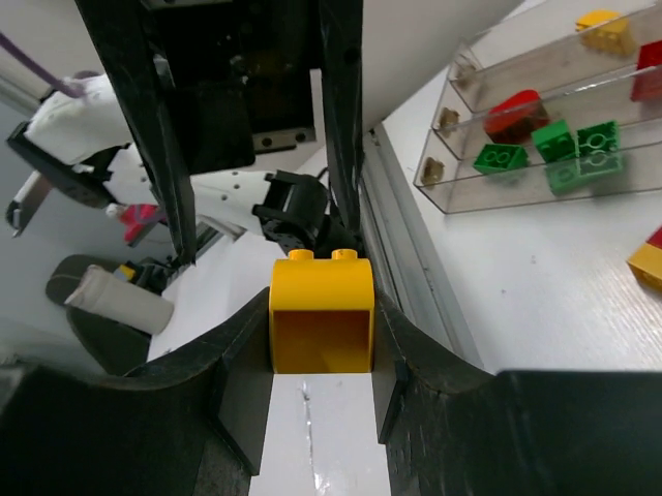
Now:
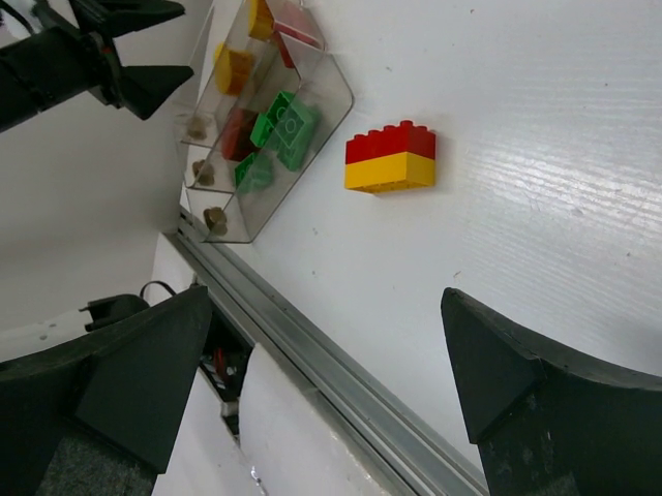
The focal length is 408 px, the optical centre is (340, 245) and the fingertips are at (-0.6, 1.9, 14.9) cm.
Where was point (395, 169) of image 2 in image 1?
out of view
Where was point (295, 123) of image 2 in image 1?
[605, 159]
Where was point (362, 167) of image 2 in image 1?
out of view
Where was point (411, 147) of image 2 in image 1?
out of view
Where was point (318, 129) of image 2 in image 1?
[613, 177]
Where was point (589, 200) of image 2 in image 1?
out of view
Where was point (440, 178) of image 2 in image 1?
out of view
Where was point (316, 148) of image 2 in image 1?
[595, 190]
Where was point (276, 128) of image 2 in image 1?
[584, 153]
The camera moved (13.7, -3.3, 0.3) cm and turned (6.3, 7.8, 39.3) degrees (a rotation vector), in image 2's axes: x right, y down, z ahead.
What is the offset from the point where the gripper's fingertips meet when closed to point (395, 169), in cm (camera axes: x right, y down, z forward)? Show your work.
Same point in image 1: out of view, so can't triangulate
Depth ≈ 27.9 cm
Right of the camera = (x - centre x) * depth / focal length = (395 - 340) * 27.9 / 408 = 3.8 cm
Down from the camera = (y - centre y) * depth / focal length = (169 - 245) * 27.9 / 408 = -5.2 cm
From the fingertips = (right, down, depth) - fingertips = (3.8, -5.2, 27.9) - (-0.6, 1.9, 14.9) = (4.4, -7.1, 13.0) cm
Between the fingers? no
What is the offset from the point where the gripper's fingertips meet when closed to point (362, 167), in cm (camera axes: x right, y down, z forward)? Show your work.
Same point in image 1: out of view, so can't triangulate
Depth ≈ 30.5 cm
Right of the camera = (x - centre x) * depth / focal length = (362 - 340) * 30.5 / 408 = 1.6 cm
Down from the camera = (y - centre y) * depth / focal length = (167 - 245) * 30.5 / 408 = -5.8 cm
From the fingertips = (right, down, depth) - fingertips = (1.6, -5.8, 30.5) - (-0.6, 1.9, 14.9) = (2.2, -7.7, 15.6) cm
Between the fingers? no
